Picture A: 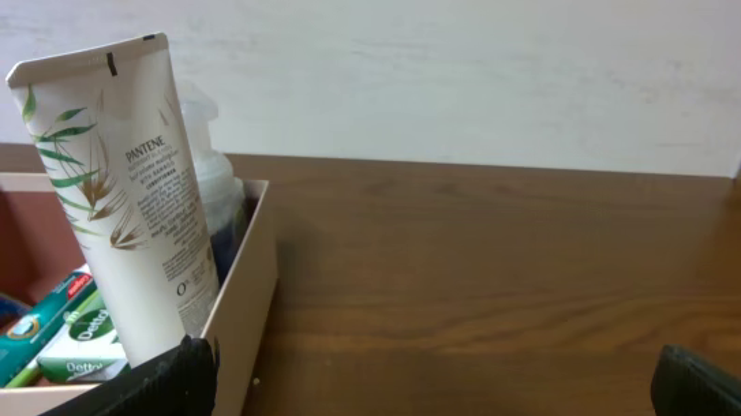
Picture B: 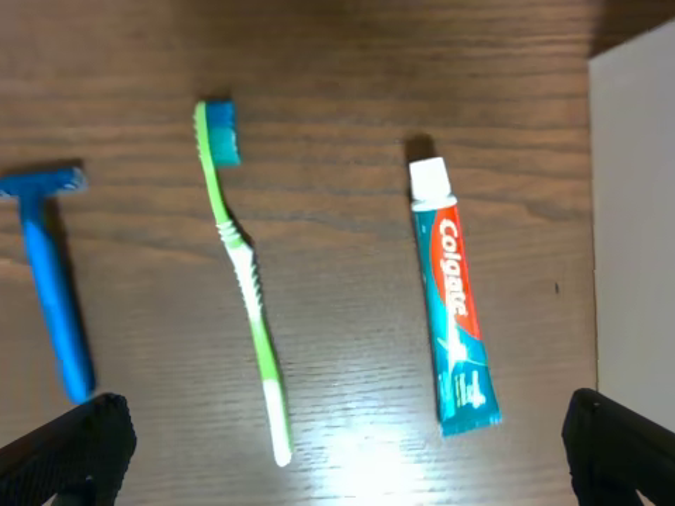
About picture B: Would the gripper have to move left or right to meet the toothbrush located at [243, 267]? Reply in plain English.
I'm going with left.

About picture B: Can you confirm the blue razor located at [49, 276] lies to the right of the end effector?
No

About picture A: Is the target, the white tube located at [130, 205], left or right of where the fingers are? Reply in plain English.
Left, judging by the image.

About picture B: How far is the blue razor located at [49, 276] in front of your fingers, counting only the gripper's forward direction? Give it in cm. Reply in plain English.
11.3 cm from the fingertips.

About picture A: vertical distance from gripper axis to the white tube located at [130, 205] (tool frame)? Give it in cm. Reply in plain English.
Around 0.3 cm up, I think.

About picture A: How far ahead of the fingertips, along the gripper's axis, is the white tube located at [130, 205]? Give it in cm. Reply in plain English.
Roughly 8.7 cm ahead of the tips.

